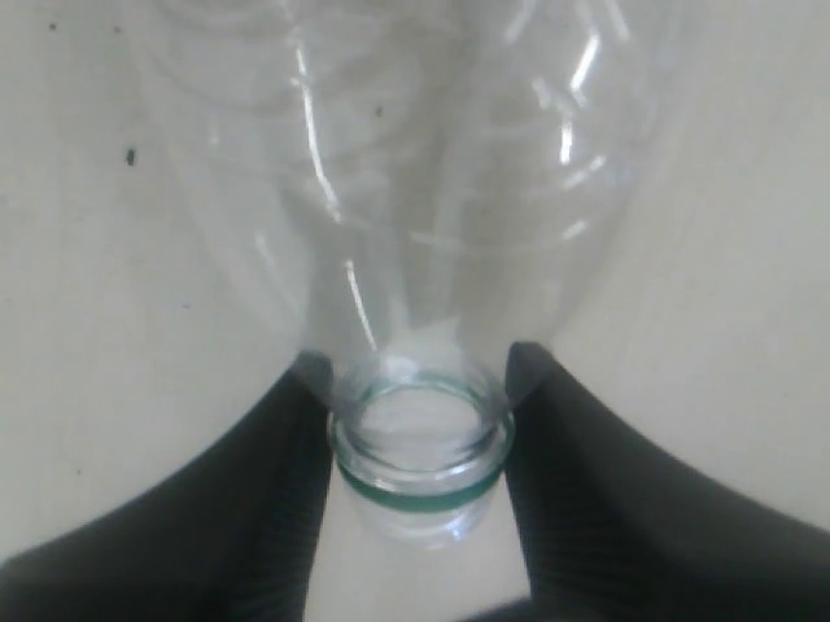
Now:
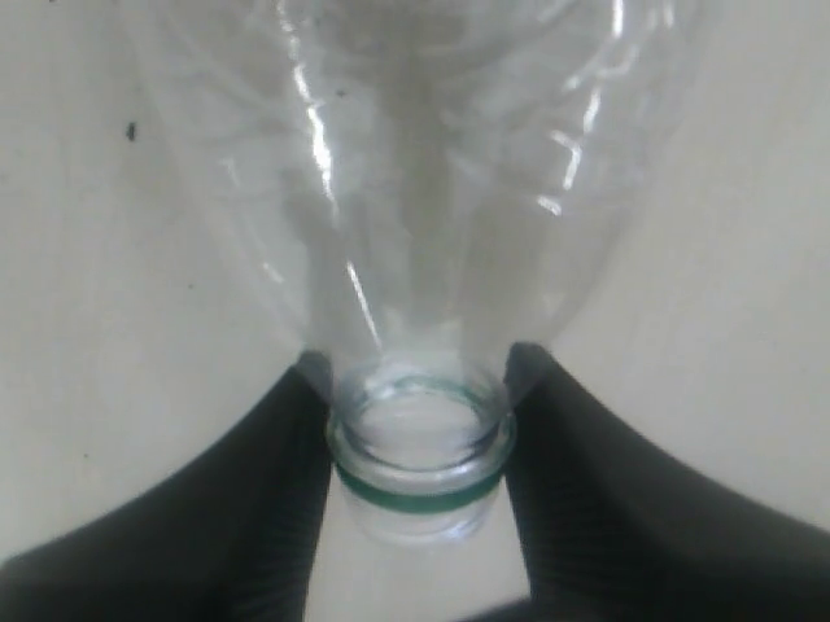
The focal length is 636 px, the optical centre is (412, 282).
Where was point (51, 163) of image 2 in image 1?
[50, 186]
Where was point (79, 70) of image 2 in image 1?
[80, 97]
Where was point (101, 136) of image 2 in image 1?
[100, 160]
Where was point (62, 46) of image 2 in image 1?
[64, 73]
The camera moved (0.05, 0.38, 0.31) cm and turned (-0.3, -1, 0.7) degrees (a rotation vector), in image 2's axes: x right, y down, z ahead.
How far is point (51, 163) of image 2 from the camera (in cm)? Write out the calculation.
In image 1: (50, 186)
Lens distortion: small
Without the rotation = (50, 186) rotated by (0.3, 1, -0.7) degrees = (63, 188)
Disparity in y = 188 - 163 = 25 px
Pixels from centre = 188 - 282 = -94 px
Depth = (focal length * move down - pixels from centre * move ahead) / disparity = (636 * 0.38 - (-94) * 0.31) / 25 = (241.68 - (-29.14)) / 25 = 270.82 / 25 = 10.8 cm
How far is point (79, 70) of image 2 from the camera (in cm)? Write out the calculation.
In image 1: (80, 97)
Lens distortion: small
Without the rotation = (80, 97) rotated by (0.3, 1, -0.7) degrees = (91, 99)
Disparity in y = 99 - 70 = 29 px
Pixels from centre = 99 - 282 = -183 px
Depth = (focal length * move down - pixels from centre * move ahead) / disparity = (636 * 0.38 - (-183) * 0.31) / 29 = (241.68 - (-56.73)) / 29 = 298.41 / 29 = 10.3 cm
